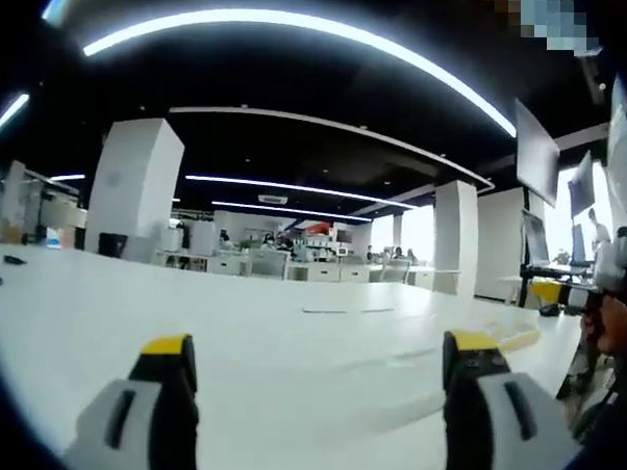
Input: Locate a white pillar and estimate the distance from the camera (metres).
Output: (133, 189), 2.08 m
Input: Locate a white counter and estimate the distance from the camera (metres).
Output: (271, 340), 0.36 m
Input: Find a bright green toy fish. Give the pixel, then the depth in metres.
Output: I don't see a bright green toy fish.
